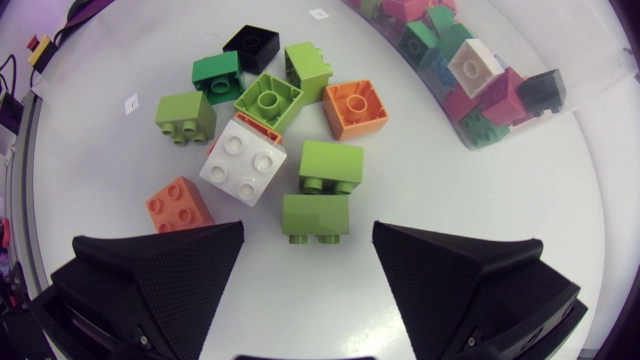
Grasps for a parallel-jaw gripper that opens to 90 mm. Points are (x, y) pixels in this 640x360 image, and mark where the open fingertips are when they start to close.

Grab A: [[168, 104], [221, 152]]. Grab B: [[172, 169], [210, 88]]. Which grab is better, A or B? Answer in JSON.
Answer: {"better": "A", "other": "blocked"}

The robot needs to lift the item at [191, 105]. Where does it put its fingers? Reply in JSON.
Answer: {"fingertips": [[152, 130], [239, 119]]}

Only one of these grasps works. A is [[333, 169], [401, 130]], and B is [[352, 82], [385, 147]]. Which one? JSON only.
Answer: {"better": "B", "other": "slips"}

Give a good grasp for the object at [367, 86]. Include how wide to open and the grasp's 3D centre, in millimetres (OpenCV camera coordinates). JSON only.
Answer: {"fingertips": [[312, 129], [383, 103]], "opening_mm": 58, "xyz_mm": [27, -36, 150]}

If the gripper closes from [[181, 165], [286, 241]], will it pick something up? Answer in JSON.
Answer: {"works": false, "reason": "blocked"}

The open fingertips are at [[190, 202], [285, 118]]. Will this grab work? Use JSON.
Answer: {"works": true}

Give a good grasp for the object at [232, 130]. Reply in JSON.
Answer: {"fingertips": [[206, 132], [310, 207]]}

